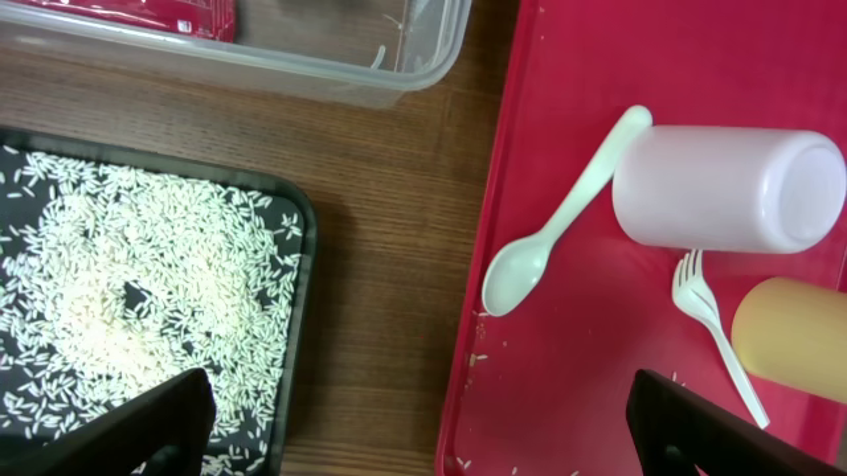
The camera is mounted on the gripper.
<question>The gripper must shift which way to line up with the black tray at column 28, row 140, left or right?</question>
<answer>Hmm, left.</answer>
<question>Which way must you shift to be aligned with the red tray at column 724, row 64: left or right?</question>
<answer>Right, no doubt.</answer>
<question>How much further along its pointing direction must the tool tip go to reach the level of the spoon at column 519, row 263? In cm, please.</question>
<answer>Approx. 15.7 cm.</answer>
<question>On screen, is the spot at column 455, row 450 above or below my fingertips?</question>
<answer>The spot at column 455, row 450 appears below the fingertips in the photo.</answer>
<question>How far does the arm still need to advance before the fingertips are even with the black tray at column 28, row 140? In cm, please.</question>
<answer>About 13.9 cm.</answer>
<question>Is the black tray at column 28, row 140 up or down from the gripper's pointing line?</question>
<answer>It's up in the gripper's frame.</answer>
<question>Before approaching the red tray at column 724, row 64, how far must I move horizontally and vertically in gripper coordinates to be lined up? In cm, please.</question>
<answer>Shift 19.9 cm right and 5.3 cm up.</answer>
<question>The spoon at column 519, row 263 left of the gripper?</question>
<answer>No.</answer>
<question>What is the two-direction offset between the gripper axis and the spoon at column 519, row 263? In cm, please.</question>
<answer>Shift 5.8 cm right and 5.6 cm down.</answer>
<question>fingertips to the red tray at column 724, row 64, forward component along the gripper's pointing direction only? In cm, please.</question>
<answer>23.4 cm forward.</answer>
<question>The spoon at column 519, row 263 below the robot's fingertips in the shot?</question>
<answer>No.</answer>
